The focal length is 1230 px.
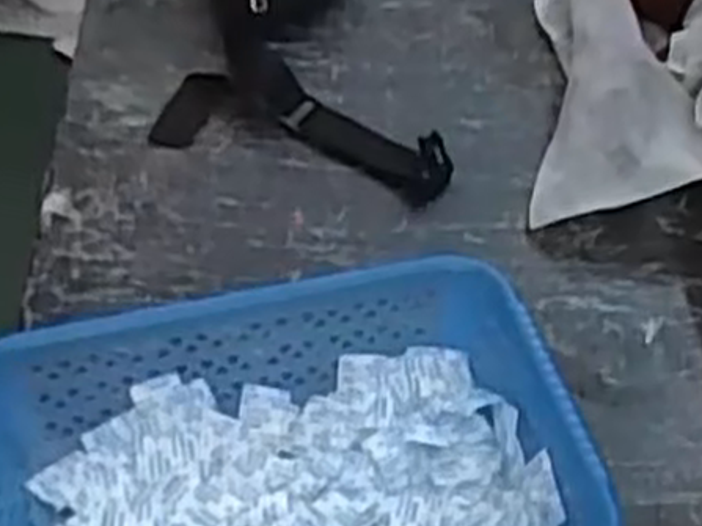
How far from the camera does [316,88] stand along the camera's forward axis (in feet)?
3.380

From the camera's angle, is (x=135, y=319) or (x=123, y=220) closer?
(x=135, y=319)

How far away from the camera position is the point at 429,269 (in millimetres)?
767

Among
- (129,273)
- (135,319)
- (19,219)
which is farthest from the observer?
(19,219)

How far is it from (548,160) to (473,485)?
301 millimetres

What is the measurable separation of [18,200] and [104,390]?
133.0 centimetres

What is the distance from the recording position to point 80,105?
3.359ft

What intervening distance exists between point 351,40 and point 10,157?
114.5cm

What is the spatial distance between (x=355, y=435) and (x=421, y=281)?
104mm

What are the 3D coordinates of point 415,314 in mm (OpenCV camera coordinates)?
(42, 33, 790)

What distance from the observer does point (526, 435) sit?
733 millimetres

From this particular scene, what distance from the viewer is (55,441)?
765mm

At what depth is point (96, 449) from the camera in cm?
75.4

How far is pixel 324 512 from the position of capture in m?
0.731

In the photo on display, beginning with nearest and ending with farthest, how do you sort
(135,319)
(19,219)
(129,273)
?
(135,319) → (129,273) → (19,219)

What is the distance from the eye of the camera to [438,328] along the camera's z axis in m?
0.794

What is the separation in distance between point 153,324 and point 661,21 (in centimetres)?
50.8

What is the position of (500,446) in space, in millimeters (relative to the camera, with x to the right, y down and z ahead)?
(90, 111, 735)

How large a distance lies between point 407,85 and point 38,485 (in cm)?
47.8

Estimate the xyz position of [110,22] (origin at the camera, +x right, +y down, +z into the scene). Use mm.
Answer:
(-204, -205, 1095)

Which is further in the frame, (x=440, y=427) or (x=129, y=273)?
(x=129, y=273)

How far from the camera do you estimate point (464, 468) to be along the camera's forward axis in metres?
0.734

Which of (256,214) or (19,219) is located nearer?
(256,214)
